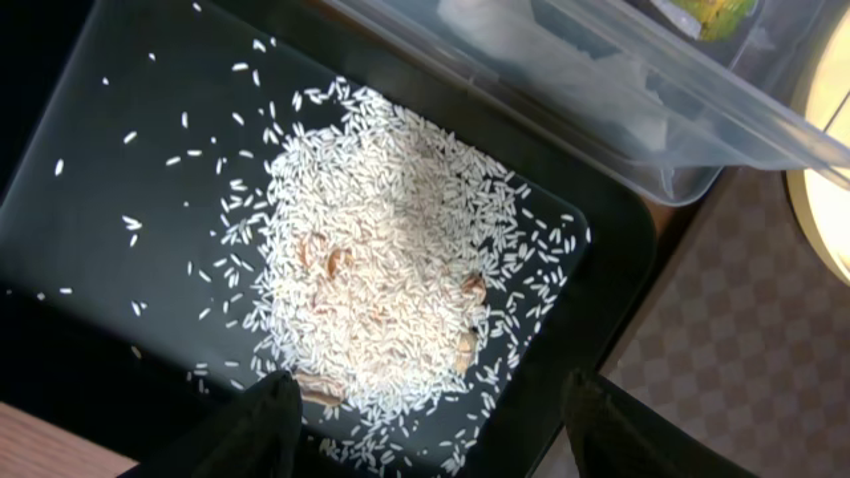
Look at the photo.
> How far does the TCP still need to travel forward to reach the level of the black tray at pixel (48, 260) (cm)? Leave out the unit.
10.1
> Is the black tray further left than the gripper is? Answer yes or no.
yes
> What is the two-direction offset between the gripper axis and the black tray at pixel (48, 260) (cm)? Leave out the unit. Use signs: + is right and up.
(-17.4, -2.3)
